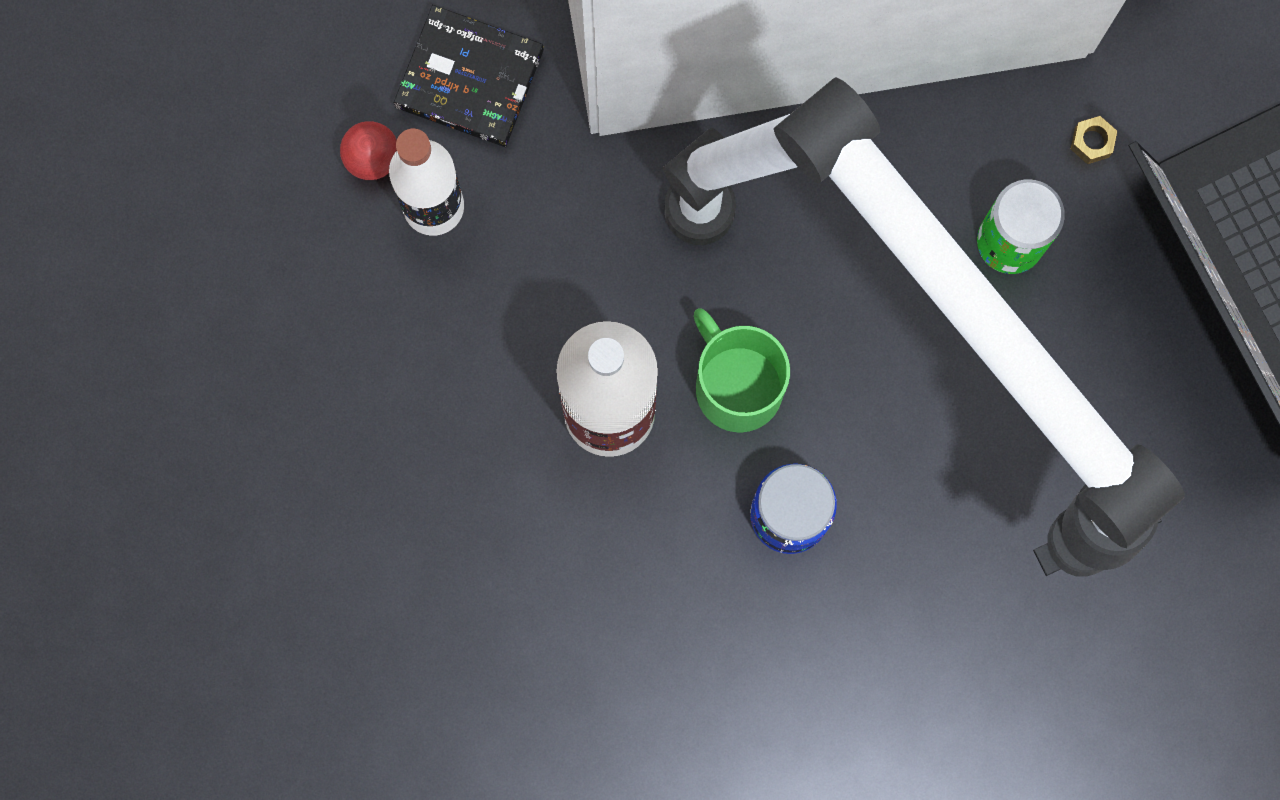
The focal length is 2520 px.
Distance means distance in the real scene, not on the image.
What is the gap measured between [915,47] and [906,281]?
0.236m

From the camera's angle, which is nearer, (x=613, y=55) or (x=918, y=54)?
(x=613, y=55)

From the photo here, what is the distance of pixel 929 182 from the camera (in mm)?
2461

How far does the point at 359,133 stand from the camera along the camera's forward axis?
2412 mm

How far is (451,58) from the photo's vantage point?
2.457 metres

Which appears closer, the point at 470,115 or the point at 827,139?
the point at 827,139

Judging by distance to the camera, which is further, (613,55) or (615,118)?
(615,118)

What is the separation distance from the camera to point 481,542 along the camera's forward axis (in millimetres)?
2405

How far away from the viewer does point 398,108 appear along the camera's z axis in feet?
8.097

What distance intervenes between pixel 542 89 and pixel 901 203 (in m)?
0.745

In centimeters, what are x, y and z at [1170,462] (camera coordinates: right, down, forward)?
(50.9, 6.0, 241.9)

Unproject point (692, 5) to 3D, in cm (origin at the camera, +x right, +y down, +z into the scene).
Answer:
(4.4, -33.0, 210.5)

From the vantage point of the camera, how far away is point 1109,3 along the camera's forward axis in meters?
2.307

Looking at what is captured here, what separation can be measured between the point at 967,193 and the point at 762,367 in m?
0.266

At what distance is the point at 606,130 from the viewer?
2451 millimetres

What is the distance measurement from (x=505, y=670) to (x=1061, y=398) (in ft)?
2.485

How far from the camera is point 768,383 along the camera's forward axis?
2.426 metres
